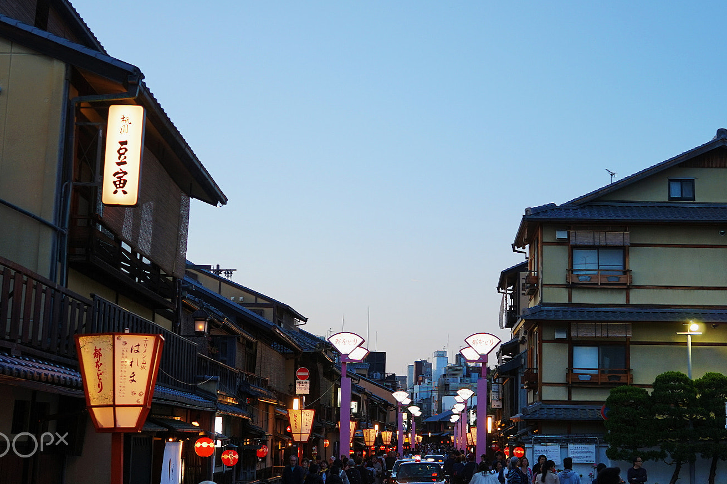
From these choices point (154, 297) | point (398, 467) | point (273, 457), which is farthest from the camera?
point (273, 457)

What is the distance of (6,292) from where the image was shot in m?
11.6

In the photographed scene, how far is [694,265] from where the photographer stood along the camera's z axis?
38988 mm

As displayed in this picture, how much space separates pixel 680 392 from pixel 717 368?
595cm

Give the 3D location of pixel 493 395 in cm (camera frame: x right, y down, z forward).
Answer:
(964, 1138, 6628)

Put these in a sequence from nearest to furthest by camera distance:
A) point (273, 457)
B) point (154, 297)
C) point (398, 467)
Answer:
point (154, 297), point (398, 467), point (273, 457)

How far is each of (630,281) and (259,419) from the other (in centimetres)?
1843

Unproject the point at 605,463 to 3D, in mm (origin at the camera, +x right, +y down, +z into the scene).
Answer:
(9846, 9018, 36373)

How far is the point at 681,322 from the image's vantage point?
38.6 meters

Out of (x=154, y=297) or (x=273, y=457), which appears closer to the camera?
(x=154, y=297)

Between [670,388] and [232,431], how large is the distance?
17.2 m

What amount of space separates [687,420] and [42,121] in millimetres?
27290

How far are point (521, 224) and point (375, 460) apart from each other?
14.9m

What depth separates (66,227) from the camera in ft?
49.2

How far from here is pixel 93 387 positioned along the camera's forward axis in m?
10.1

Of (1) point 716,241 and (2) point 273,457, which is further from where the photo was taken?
(2) point 273,457

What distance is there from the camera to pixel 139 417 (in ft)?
32.5

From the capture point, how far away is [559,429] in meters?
38.3

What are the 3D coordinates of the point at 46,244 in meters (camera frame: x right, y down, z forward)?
(-5.17, 0.03, 14.62)

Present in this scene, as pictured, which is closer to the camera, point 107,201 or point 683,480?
point 107,201

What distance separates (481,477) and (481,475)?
69 mm

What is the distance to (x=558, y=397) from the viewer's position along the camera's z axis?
126ft

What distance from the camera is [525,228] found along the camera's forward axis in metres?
42.1
